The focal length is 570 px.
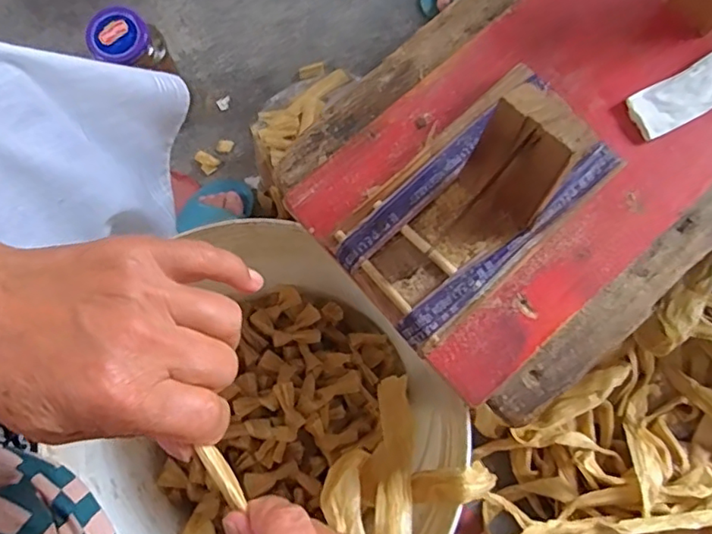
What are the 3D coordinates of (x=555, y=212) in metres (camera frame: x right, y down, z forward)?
(0.113, -0.031, 0.326)

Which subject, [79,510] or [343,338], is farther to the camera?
[343,338]

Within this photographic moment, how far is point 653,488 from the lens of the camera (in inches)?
25.29

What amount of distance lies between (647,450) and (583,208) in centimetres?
45.1

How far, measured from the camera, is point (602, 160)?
0.334 metres

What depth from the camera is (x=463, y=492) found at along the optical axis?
375 mm

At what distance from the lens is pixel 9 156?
0.377 meters

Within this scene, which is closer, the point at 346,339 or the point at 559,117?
the point at 559,117

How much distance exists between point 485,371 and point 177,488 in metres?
0.368

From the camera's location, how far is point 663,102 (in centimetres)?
35.4

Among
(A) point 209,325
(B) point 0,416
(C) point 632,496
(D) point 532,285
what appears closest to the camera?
(B) point 0,416

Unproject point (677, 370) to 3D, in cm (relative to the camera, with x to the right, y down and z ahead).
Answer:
(38.7, 12.5, 69.8)

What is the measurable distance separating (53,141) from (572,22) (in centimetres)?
36.8

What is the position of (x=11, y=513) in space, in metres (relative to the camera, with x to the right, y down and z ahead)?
(-0.192, 0.137, 0.313)

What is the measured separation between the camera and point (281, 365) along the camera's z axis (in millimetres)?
602

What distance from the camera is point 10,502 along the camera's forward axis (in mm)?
316

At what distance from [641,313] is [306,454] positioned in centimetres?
36.0

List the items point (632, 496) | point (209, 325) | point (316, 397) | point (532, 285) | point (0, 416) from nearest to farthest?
1. point (0, 416)
2. point (209, 325)
3. point (532, 285)
4. point (316, 397)
5. point (632, 496)

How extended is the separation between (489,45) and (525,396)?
221mm

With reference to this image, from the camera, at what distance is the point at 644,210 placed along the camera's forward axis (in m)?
0.345

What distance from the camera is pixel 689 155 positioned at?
1.162 feet

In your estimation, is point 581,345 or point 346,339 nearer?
point 581,345

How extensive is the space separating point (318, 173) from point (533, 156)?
0.132 m
